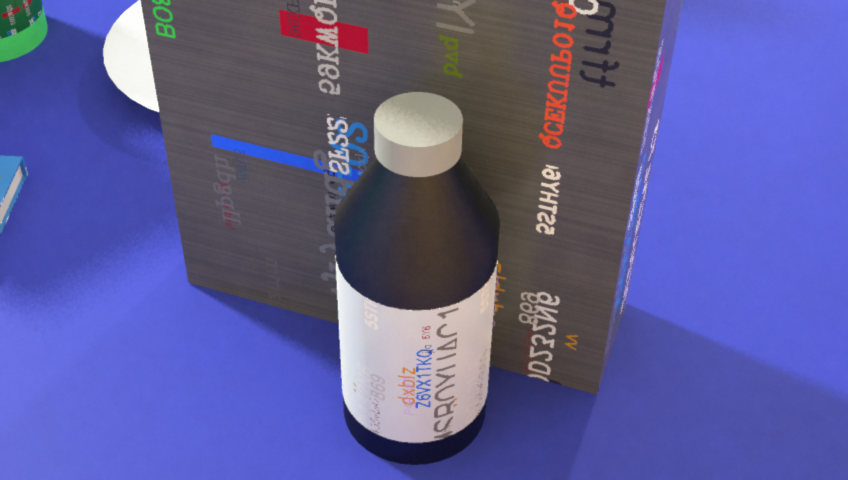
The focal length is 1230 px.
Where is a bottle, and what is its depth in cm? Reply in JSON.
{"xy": [416, 287], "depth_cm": 42.6}
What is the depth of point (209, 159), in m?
0.509
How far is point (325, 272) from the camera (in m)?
0.532
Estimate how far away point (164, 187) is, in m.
0.619
